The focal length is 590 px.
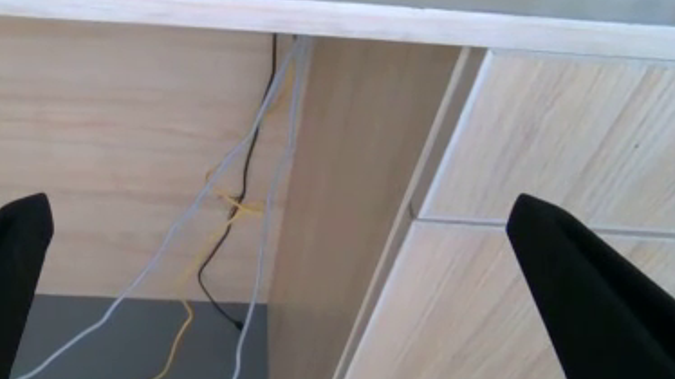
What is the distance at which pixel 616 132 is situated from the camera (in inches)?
14.30

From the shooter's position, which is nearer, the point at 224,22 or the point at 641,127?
the point at 224,22

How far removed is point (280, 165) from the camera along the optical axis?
1016 millimetres

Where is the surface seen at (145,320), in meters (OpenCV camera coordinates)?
(-0.401, 0.277, 1.217)

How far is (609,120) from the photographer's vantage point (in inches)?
14.02

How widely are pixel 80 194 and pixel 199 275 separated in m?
0.305

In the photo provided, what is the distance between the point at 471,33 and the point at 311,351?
49.1 centimetres

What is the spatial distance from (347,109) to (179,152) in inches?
18.50

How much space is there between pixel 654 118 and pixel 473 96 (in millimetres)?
101

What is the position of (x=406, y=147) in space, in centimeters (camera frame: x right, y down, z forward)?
(4.3, -2.6, 40.4)

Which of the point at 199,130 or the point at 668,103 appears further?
the point at 199,130

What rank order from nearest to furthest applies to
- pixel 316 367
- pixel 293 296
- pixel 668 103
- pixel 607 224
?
pixel 668 103 < pixel 607 224 < pixel 316 367 < pixel 293 296

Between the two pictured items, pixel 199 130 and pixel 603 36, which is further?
pixel 199 130

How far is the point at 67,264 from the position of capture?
116.2 cm

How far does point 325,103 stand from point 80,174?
1.688 ft

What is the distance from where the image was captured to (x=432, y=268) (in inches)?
17.26

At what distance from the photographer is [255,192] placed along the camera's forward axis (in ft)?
3.480

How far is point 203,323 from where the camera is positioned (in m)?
1.237

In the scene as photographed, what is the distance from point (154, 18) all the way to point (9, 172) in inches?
33.83

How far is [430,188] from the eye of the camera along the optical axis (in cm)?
38.1

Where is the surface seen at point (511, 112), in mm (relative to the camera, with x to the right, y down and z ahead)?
(91, -40, 345)

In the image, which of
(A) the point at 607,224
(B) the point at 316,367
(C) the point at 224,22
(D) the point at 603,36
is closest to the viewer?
(C) the point at 224,22

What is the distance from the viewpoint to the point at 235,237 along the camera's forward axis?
3.736 ft
